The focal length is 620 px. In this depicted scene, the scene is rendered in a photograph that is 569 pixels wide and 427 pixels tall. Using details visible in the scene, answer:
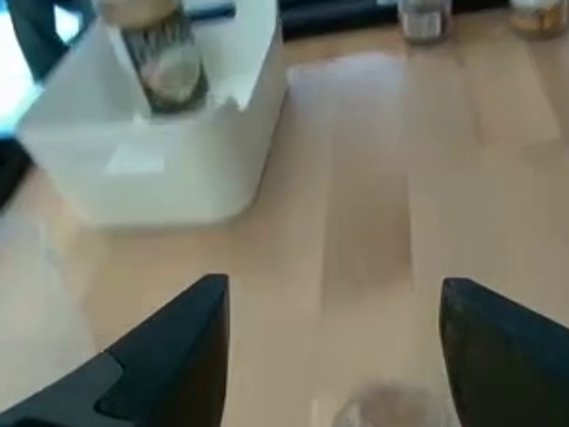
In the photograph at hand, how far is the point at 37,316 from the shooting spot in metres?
0.357

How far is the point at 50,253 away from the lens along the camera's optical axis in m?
0.399

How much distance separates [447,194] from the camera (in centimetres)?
35.9

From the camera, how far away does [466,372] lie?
0.308 ft

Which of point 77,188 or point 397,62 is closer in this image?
point 77,188

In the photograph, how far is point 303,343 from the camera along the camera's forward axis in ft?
0.994

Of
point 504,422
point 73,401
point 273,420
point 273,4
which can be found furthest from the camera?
point 273,4

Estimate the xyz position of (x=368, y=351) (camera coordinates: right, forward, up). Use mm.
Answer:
(39, 292, -64)

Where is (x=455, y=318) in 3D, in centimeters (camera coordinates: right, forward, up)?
(2.7, 9.9, -1.6)

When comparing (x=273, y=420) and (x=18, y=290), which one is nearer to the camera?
(x=273, y=420)

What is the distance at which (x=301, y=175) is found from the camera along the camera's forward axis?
1.323 feet

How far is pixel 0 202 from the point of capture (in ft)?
1.472

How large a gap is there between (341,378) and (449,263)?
0.084m

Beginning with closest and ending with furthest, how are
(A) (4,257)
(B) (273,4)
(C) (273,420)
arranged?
(C) (273,420) → (A) (4,257) → (B) (273,4)

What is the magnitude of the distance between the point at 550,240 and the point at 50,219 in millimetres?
317

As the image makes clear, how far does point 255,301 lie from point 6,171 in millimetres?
246

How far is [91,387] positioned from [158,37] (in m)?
0.387

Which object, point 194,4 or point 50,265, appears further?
point 194,4

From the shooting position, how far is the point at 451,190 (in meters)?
0.361

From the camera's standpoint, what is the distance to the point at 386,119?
429 mm

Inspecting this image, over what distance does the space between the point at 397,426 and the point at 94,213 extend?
0.257 m

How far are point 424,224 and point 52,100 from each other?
246 mm

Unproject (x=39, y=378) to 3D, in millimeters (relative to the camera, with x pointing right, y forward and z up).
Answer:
(-128, 320, -86)
